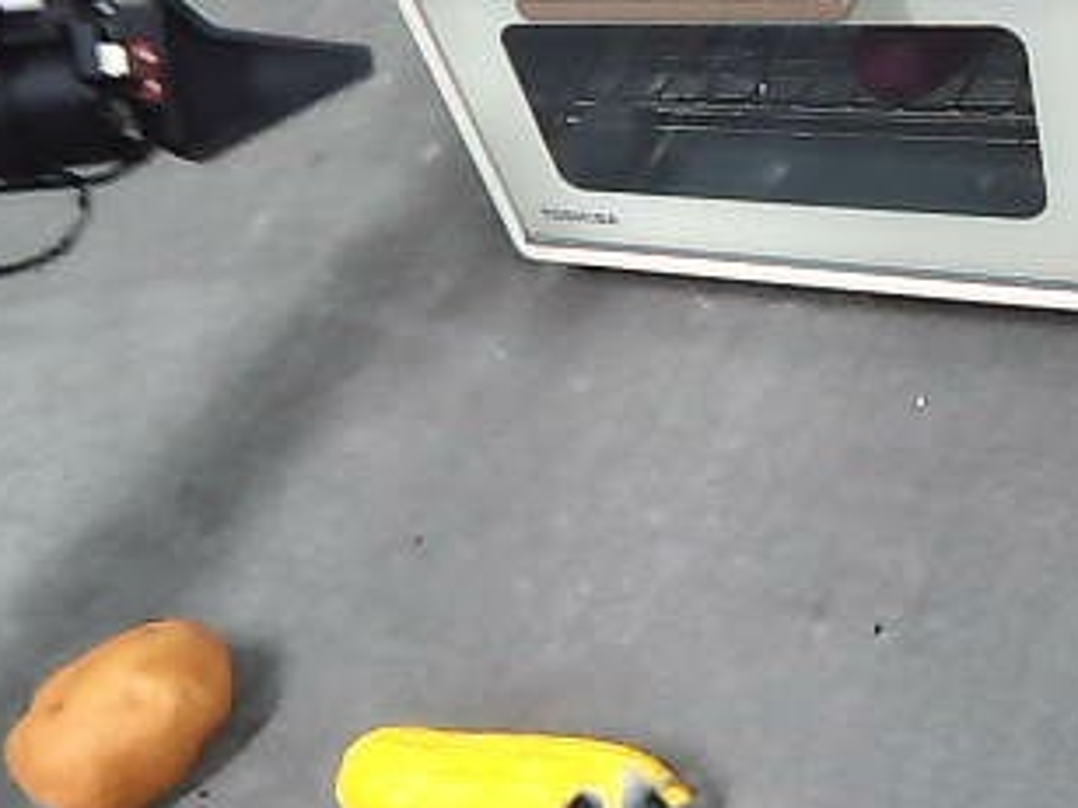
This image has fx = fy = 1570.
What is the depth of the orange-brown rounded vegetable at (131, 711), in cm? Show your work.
True size ~ 9.1 cm
Endpoints: (41, 802), (212, 632)
Size in pixels = sqrt((212 - 41)**2 + (802 - 632)**2) = 241 px
Distance = focal length * true size / size in pixels = 1570 * 9.1 / 241 = 59.3 cm
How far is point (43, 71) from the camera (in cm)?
57.4
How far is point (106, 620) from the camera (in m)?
0.71
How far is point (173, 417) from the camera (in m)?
0.79
